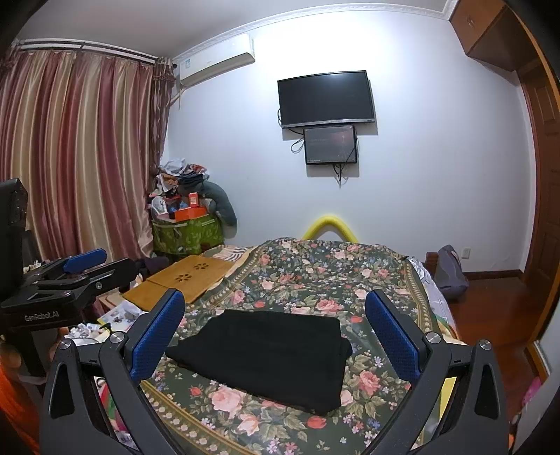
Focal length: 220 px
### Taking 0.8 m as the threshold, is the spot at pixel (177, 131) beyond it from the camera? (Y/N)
Y

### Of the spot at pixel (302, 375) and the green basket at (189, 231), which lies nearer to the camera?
spot at pixel (302, 375)

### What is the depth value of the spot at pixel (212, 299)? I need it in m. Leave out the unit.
0.69

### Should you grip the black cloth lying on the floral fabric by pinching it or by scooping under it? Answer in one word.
Pinching

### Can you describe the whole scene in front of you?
You are in a bright room with white walls, striped curtains on the left and a brown wooden door on the right. A floral-patterned cover with a black cloth on it lies in front of you, and two dark panels are mounted on the wall beyond it. To the left there is a heap of clothes and other items, and a white air conditioner is mounted high on the wall.

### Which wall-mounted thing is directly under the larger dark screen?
A smaller dark screen-like panel

